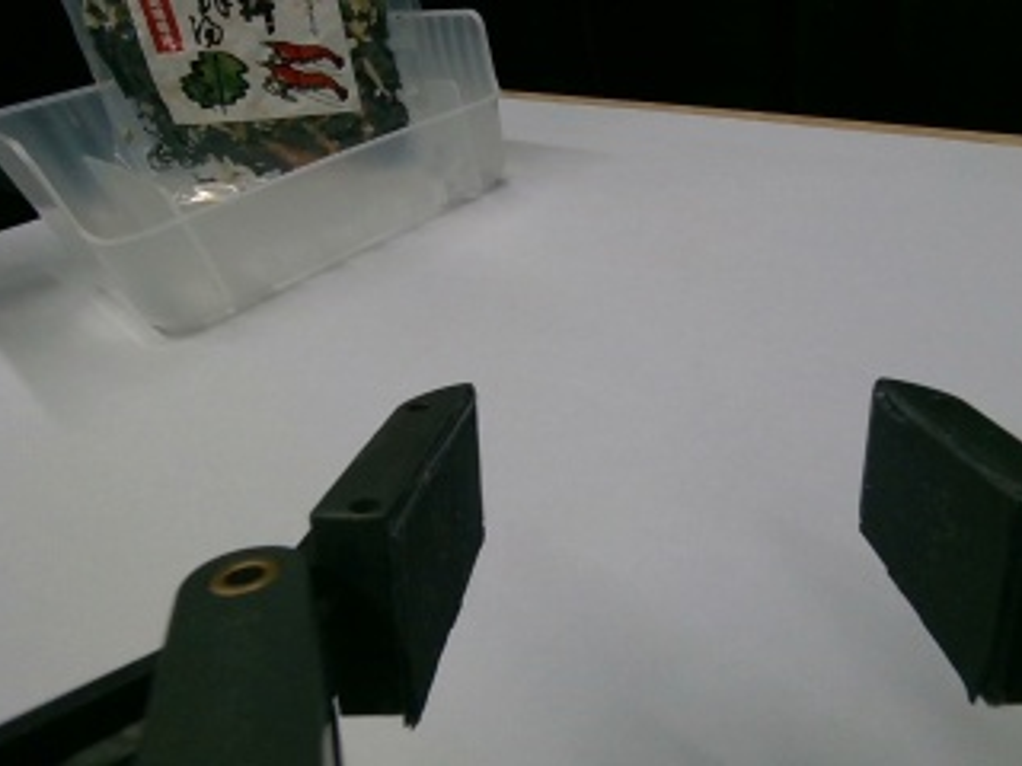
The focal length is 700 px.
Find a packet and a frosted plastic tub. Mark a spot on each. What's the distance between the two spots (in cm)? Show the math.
Packet: pixel (257, 81), depth ≈ 35.8 cm
Frosted plastic tub: pixel (190, 263), depth ≈ 30.2 cm
Difference in the image plane ≈ 10.4 cm
Depth difference = 35.8 - 30.2 = 5.6 cm
Straight-line distance = √(difference in the image plane² + depth difference²) = √(10.4² + 5.6²) = 11.8 cm
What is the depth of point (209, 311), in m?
0.320
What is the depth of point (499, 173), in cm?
41.5
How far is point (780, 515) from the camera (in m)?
0.183
